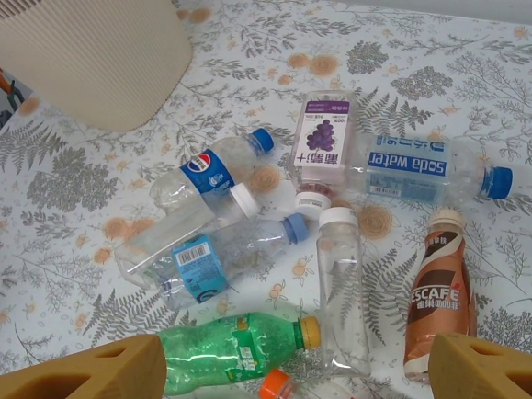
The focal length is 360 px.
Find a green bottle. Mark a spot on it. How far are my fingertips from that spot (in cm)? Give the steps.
Where the fingertips would meet: pixel (297, 351), depth ≈ 9.4 cm
Green bottle: pixel (237, 348), depth ≈ 32.2 cm
Ahead = object depth - fingertip depth = 32.2 - 9.4 = 22.8 cm
Right of the fingertips ≈ -5.2 cm
Down from the fingertips ≈ 8.1 cm
Straight-line distance = √(ahead² + right² + down²) = √(22.8² + (-5.2)² + 8.1²) = 24.7 cm
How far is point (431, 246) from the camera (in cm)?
34.8
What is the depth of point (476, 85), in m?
0.447
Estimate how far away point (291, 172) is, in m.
0.424
